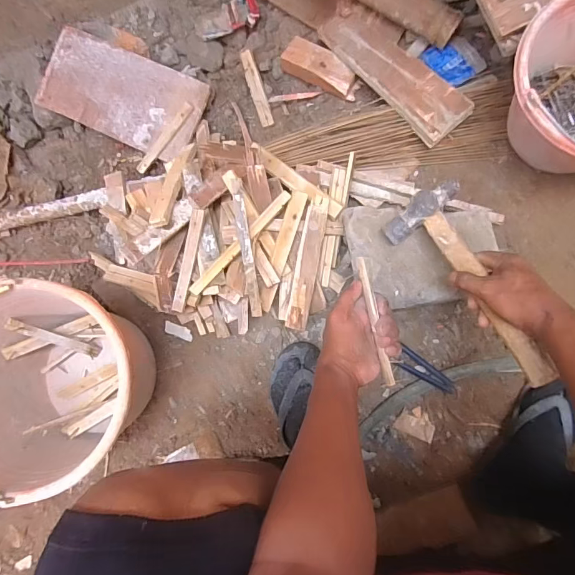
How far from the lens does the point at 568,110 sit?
26.54 inches

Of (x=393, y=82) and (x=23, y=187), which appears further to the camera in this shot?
(x=23, y=187)

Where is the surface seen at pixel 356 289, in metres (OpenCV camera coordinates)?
(0.086, 0.003, 0.530)

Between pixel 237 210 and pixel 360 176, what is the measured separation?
0.231 m

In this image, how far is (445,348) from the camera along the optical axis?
0.726m

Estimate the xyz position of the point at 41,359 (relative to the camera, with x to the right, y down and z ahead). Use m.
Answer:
(-0.460, 0.135, 0.790)

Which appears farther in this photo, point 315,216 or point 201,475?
point 315,216

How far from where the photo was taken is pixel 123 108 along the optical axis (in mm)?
819

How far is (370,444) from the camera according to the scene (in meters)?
0.718

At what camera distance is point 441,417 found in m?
0.713

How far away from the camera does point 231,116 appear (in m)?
0.824

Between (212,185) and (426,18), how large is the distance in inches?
18.50

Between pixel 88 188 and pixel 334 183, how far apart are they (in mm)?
515

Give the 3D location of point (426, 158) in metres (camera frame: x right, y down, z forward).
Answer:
(0.241, -0.225, 0.734)

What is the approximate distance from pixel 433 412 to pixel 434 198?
1.196ft

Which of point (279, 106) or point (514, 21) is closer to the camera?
point (514, 21)

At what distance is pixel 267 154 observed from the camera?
0.729m

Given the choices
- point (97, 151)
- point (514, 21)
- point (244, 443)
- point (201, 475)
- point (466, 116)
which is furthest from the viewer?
point (97, 151)

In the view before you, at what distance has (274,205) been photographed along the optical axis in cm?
66.4

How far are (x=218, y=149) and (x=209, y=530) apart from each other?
1.747ft

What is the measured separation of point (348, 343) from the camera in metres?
0.496

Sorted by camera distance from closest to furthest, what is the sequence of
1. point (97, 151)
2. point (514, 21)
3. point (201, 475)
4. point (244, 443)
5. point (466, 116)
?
point (201, 475), point (514, 21), point (466, 116), point (244, 443), point (97, 151)

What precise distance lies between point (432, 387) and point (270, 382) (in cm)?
27.7
